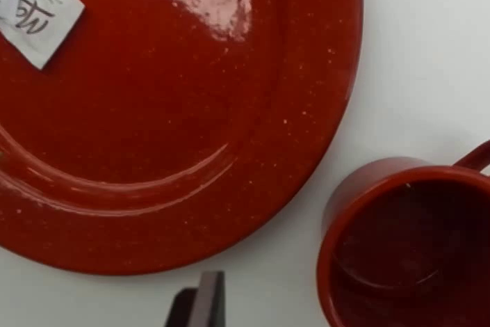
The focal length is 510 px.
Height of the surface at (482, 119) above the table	0.00 m
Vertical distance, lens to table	0.29 m
